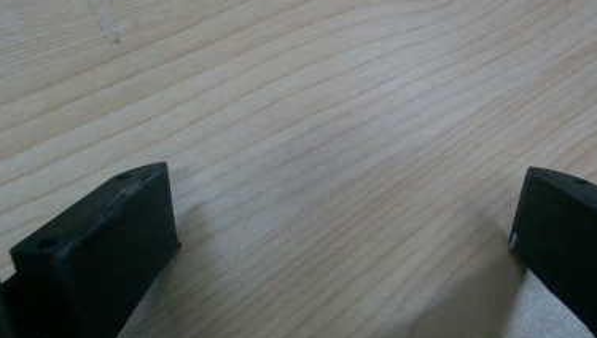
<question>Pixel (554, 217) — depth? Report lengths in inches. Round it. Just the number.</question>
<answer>3</answer>
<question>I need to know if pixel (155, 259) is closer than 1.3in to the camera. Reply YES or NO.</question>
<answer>NO</answer>
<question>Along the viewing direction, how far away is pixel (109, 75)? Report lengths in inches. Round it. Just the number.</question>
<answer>5</answer>
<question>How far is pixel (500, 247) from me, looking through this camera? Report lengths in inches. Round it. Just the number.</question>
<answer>4</answer>
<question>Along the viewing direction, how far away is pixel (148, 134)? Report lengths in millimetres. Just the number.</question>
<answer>113</answer>
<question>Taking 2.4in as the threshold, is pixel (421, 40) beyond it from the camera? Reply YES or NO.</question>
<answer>YES</answer>
